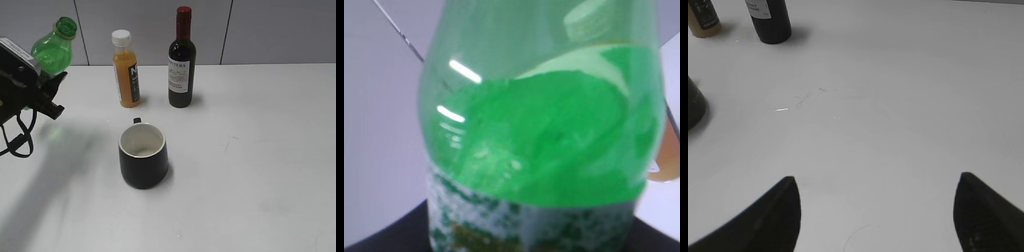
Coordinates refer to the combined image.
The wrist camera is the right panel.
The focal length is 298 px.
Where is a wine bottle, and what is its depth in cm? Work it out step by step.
Position in the image: (769, 20)
Opposite edges: (753, 24), (787, 15)
Span in pixels = sqrt((787 - 753)**2 + (24 - 15)**2) = 35 px
Real span ~ 5.7 cm
Depth = focal length * real span / span in pixels = 298 * 5.7 / 35 = 48.5 cm
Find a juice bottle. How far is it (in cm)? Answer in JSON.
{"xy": [702, 18], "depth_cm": 50.8}
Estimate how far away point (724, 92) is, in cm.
44.6
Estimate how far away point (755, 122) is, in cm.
41.0
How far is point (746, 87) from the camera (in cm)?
45.4
